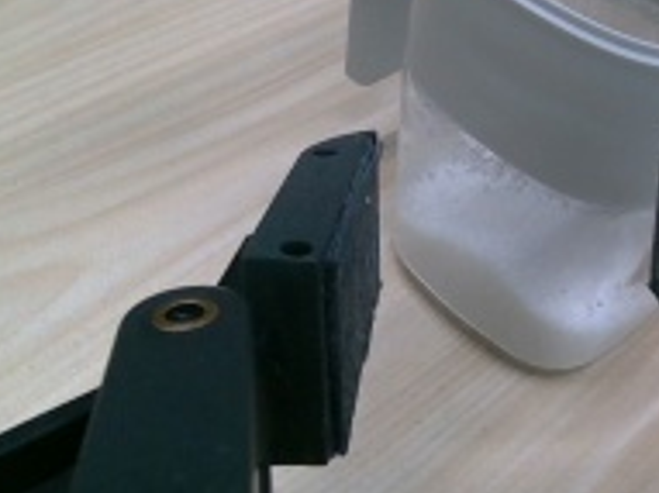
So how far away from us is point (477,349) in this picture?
about 19.5 cm
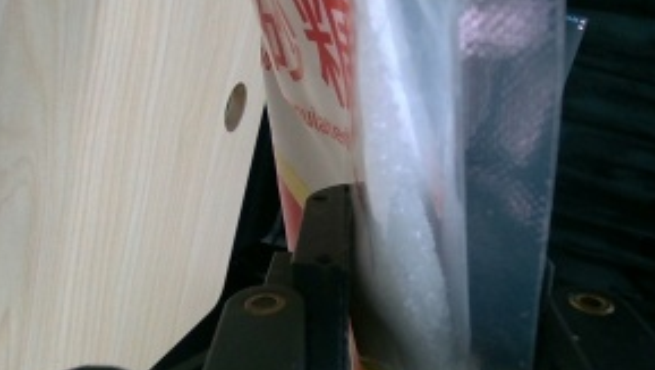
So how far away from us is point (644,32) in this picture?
about 180.0 cm
